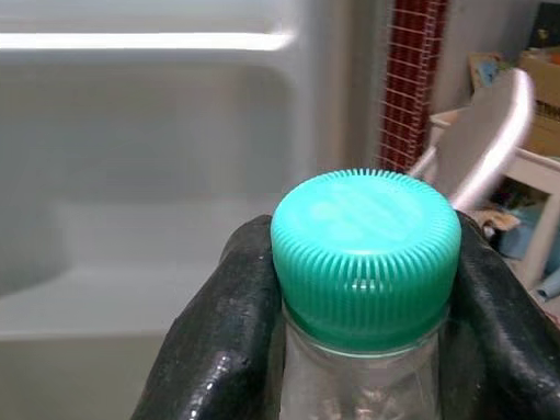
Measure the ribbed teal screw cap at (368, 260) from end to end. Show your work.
Physical size ≈ 2.8 cm
Edge pixels: (274, 260), (457, 260)
Size in the image = 457 - 274 = 183 px
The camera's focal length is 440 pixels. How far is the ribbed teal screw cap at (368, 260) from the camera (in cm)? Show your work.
Distance from the camera = focal length * physical size / size in the image = 440 * 2.8 / 183 = 6.7 cm
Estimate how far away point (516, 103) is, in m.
0.488
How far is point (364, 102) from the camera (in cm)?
26.8
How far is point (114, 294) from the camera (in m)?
0.373
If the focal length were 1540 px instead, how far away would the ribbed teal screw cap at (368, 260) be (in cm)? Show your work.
Distance from the camera = focal length * physical size / size in the image = 1540 * 2.8 / 183 = 23.6 cm
